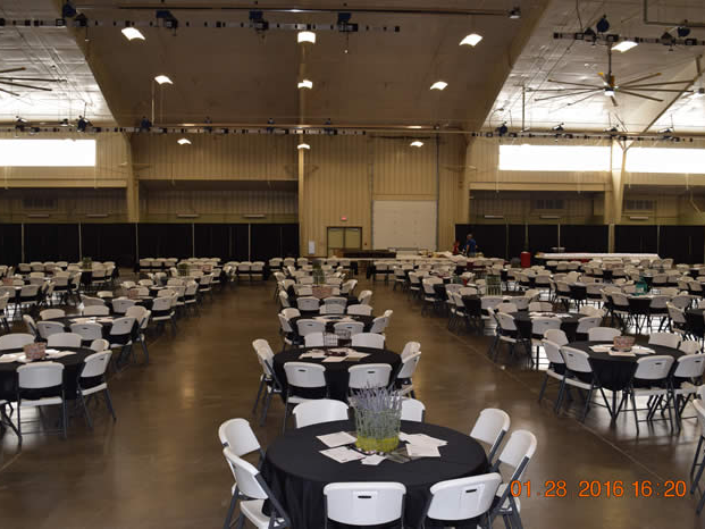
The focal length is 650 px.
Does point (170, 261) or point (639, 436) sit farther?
point (170, 261)

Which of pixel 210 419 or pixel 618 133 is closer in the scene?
pixel 210 419

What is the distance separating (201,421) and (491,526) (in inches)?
154

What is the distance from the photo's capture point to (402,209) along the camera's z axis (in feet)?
91.7

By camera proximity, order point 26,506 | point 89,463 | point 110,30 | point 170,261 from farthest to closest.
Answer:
point 170,261 → point 110,30 → point 89,463 → point 26,506

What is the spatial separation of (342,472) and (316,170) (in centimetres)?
2472

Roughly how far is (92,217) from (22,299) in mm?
16652

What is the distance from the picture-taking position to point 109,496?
15.7 feet

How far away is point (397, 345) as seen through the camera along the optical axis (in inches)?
428

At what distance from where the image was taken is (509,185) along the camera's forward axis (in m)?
27.9

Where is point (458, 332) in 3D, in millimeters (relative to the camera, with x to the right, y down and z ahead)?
(1976, 1264, 12208)

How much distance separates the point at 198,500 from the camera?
4709 millimetres

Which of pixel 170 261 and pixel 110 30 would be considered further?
pixel 170 261

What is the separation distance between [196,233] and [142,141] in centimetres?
443

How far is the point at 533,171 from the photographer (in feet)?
92.0

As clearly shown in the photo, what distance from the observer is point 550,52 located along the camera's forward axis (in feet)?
65.5

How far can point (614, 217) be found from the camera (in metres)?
28.2

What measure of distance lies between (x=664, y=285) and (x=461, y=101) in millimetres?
11225

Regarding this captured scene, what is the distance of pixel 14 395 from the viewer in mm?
5936

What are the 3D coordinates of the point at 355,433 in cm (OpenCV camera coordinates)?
(2, 101, 390)

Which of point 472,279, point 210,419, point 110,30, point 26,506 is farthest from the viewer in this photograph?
point 110,30

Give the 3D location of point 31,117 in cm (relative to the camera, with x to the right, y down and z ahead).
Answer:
(-1237, -566, 2543)

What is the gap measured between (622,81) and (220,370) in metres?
19.1
